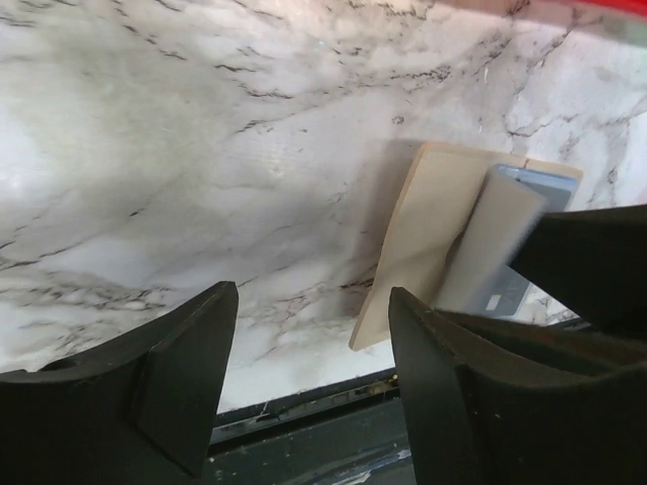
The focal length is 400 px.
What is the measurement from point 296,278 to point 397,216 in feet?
0.180

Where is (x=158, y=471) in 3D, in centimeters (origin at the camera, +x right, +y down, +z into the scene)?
(-3.7, 4.9, 8.6)

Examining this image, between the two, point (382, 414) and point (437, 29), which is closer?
point (437, 29)

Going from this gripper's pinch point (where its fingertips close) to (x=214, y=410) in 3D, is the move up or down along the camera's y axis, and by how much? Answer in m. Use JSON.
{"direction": "down", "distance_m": 0.034}

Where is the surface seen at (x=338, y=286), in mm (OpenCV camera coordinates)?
(6, 20, 200)

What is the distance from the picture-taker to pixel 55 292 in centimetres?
14.2

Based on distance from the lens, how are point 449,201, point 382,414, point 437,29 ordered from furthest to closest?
point 382,414
point 449,201
point 437,29

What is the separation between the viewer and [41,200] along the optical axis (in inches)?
5.05

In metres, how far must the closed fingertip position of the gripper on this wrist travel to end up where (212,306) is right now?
0.039

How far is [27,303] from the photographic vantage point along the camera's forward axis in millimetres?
140

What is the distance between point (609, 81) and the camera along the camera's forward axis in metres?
0.224

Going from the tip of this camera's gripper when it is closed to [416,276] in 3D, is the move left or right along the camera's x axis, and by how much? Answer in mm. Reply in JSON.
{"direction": "right", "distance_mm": 52}

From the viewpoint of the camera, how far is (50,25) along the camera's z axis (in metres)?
0.111

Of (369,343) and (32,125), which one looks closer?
(32,125)

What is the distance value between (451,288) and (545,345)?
0.335 feet

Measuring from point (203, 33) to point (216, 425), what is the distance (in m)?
0.185

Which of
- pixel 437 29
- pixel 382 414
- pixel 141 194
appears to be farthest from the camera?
pixel 382 414

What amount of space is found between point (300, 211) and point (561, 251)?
0.119m

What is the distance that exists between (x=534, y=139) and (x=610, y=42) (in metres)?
0.064

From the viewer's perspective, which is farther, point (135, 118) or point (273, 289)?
point (273, 289)

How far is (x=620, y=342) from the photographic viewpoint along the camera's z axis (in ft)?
0.351

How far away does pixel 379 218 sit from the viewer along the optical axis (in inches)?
7.61

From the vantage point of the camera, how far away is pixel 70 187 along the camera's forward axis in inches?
5.13

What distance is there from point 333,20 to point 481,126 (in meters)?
0.094

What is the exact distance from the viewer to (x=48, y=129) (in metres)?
0.121

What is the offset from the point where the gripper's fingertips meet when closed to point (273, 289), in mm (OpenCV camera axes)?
(-18, 1, 35)

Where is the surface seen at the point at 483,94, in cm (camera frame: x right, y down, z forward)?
(7.6, -7.3, 18.9)
